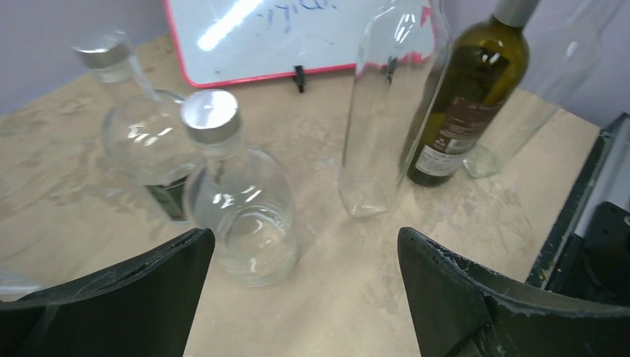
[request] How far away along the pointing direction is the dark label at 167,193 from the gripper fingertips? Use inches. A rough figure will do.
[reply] 5
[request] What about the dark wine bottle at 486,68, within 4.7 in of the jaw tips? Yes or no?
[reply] no
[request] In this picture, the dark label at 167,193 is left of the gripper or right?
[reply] left
